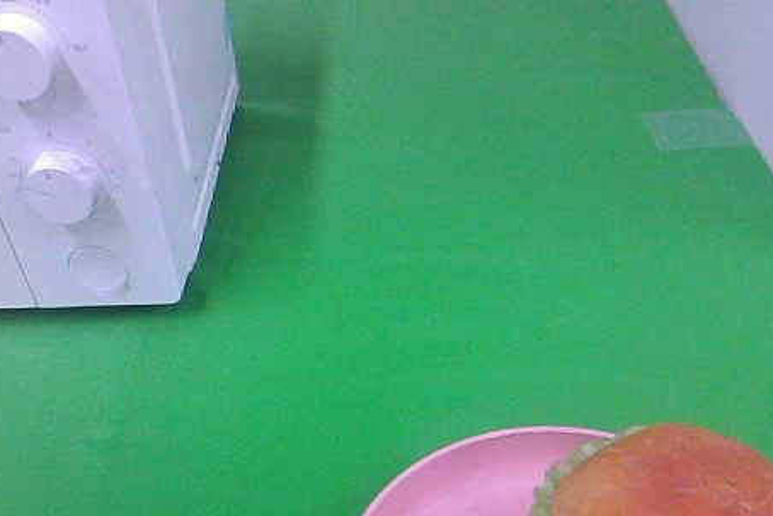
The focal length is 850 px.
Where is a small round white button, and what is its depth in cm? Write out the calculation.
Location: (97, 268)
Opposite edges: (68, 270), (126, 270)
Apparent size = 126 - 68 = 58 px
Physical size: about 3.4 cm
Distance = focal length * physical size / apparent size = 850 * 3.4 / 58 = 49.8 cm
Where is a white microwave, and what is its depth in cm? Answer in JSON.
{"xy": [4, 154], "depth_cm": 45.5}
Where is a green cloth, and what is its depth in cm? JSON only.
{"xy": [462, 246], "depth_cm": 57.4}
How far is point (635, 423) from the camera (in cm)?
46.4
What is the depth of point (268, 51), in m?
0.78
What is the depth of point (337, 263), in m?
0.57
